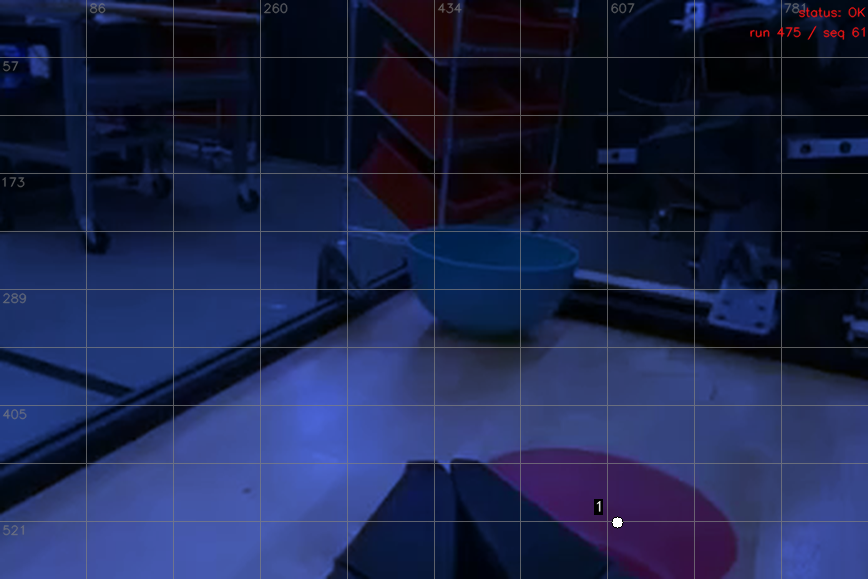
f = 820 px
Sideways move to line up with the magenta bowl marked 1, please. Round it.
Right: 11 centimeters

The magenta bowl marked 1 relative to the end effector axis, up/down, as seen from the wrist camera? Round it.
Down: 16 centimeters

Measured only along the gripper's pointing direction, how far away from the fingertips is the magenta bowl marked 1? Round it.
26 centimeters

